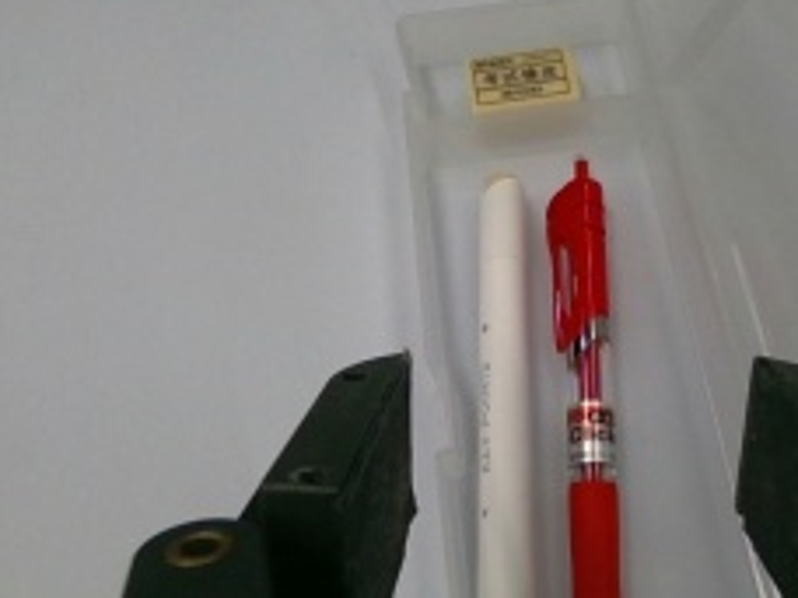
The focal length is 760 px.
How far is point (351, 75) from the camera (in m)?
0.247
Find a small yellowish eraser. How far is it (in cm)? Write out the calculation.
Pixel: (526, 78)
Endpoints: (472, 87), (576, 71)
Apparent size = √((576 − 472)² + (87 − 71)²) = 105 px
Real size ≈ 3.1 cm
Depth = focal length × real size ÷ apparent size = 760 × 3.1 ÷ 105 = 22.4 cm
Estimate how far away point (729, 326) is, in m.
0.204
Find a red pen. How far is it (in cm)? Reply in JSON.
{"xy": [579, 211], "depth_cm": 20.7}
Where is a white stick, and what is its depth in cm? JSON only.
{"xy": [505, 466], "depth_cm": 18.0}
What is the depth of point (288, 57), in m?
0.252
